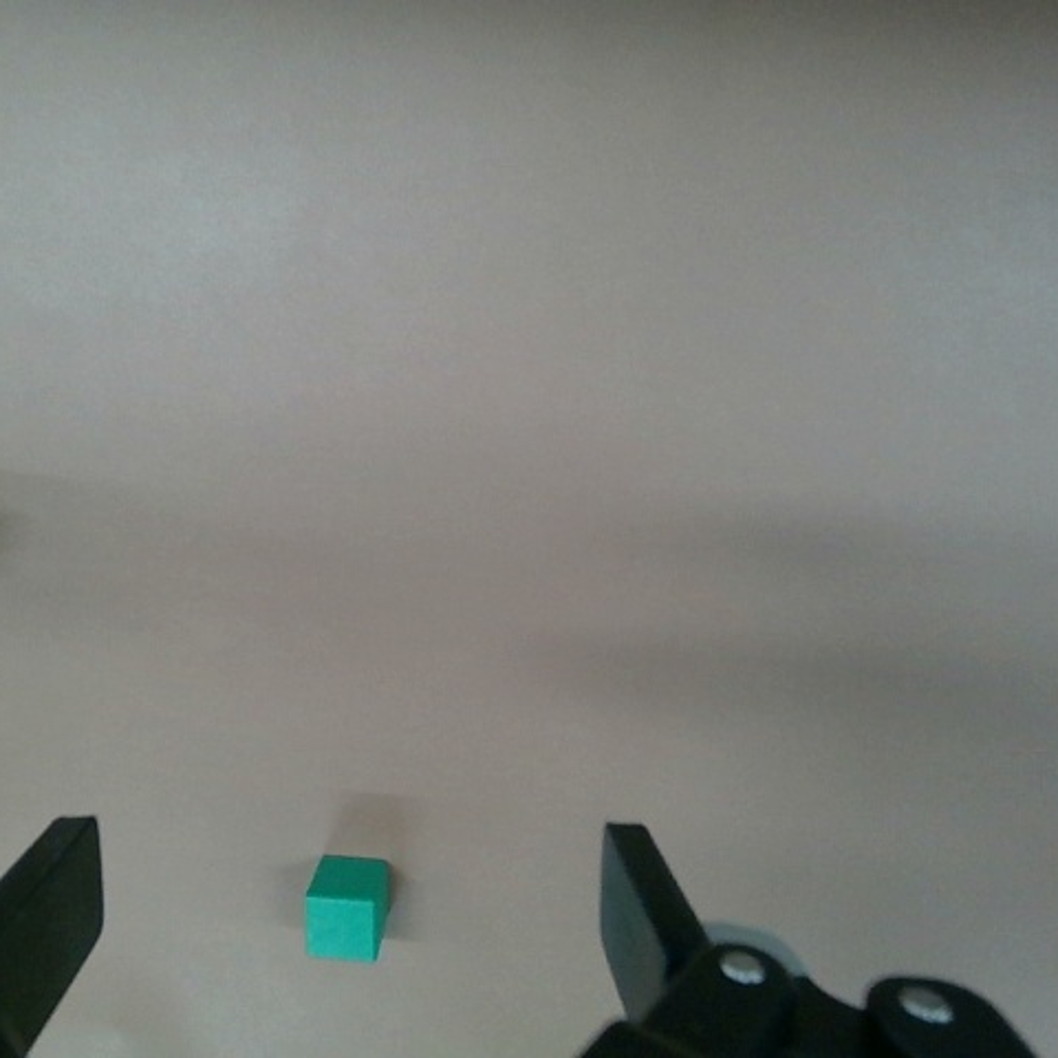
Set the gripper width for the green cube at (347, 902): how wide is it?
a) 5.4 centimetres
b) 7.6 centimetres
a) 5.4 centimetres
